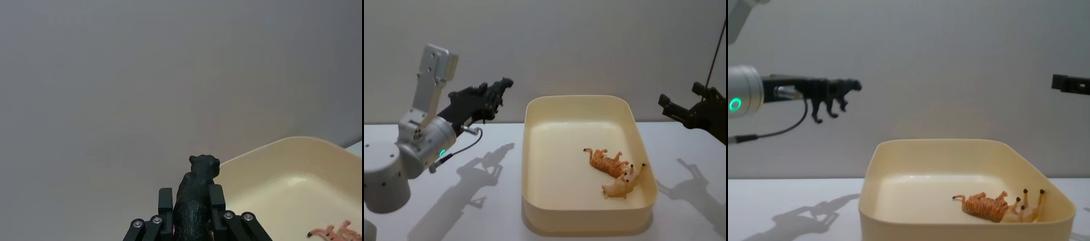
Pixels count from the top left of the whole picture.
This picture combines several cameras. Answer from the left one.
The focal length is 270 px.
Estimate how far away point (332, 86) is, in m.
0.441
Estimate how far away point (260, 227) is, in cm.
14.7
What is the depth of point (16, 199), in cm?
27.1
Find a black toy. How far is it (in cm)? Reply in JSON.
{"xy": [196, 202], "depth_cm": 16.3}
